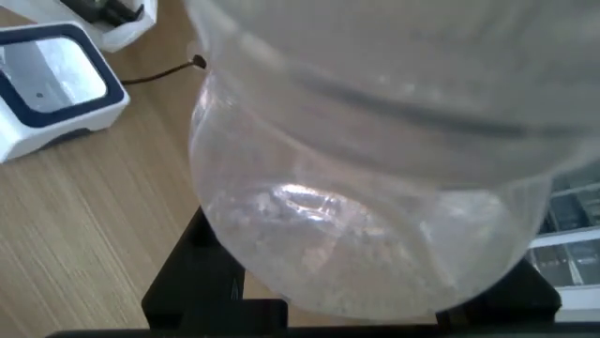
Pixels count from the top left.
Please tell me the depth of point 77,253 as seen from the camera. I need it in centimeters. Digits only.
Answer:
30.3
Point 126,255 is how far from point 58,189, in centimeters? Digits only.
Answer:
9.7
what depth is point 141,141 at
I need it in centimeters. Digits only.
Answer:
39.3
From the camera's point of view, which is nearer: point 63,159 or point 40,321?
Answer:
point 40,321
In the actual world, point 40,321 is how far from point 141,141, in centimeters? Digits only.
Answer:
21.2
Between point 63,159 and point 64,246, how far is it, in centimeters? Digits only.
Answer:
9.0
